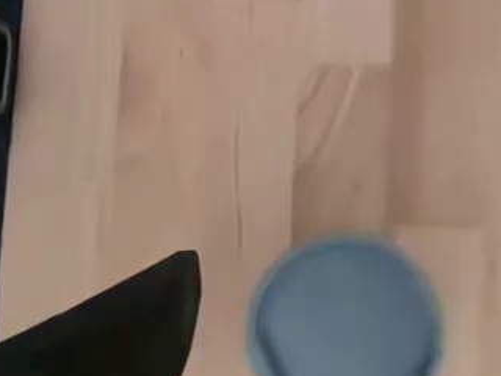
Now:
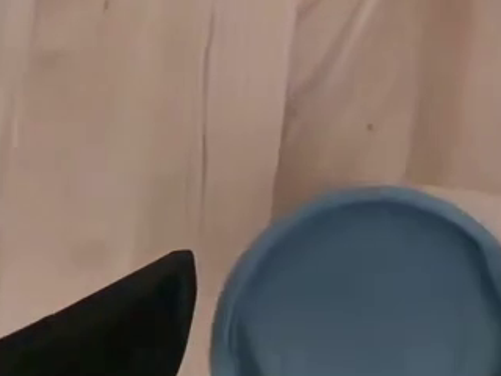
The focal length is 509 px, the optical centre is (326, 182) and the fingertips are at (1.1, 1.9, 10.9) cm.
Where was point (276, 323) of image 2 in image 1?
[284, 320]
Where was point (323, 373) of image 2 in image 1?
[316, 353]
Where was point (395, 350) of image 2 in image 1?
[359, 335]
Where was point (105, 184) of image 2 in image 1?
[170, 242]
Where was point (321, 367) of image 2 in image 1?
[314, 349]
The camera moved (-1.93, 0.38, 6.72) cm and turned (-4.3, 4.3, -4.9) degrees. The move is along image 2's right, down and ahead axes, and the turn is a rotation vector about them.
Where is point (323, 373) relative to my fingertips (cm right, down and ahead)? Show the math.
In image 1: (316, 353)
Lens distortion: small
With the camera's turn undone = (316, 353) rotated by (4.3, -4.3, 4.9) degrees = (266, 309)
Disparity in y = 309 - 373 = -64 px
Pixels from centre = 309 - 182 = 127 px
Depth = (focal length * move down - pixels from centre * move ahead) / disparity = (509 * 0.38 - 127 * 6.72) / (-64) = (193.42 - 853.44) / (-64) = -660.02 / (-64) = 10.3 cm
Right of the camera = (x - centre x) * depth / focal length = (323 - 326) * 10.3 / 509 = -0.1 cm
Down from the camera = (y - centre y) * depth / focal length = (373 - 182) * 10.3 / 509 = 3.9 cm
From the fingertips = (right, down, depth) - fingertips = (-0.1, 3.9, 10.3) - (1.1, 1.9, 10.9) = (-1.2, 2.0, -0.6) cm
Is that point where the fingertips would close? maybe
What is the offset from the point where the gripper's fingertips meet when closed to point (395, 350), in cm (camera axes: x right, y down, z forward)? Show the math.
In image 1: (359, 335)
Lens distortion: small
With the camera's turn undone = (359, 335) rotated by (4.3, -4.3, 4.9) degrees = (309, 295)
Disparity in x = 309 - 395 = -86 px
Pixels from centre = 309 - 326 = -17 px
Depth = (focal length * move right - pixels from centre * move ahead) / disparity = (509 * (-1.93) - (-17) * 6.72) / (-86) = (-982.37 - (-114.24)) / (-86) = -868.13 / (-86) = 10.1 cm
Right of the camera = (x - centre x) * depth / focal length = (395 - 326) * 10.1 / 509 = 1.4 cm
Down from the camera = (y - centre y) * depth / focal length = (350 - 182) * 10.1 / 509 = 3.3 cm
From the fingertips = (right, down, depth) - fingertips = (1.4, 3.3, 10.1) - (1.1, 1.9, 10.9) = (0.3, 1.4, -0.8) cm
Is that point where the fingertips would close? maybe
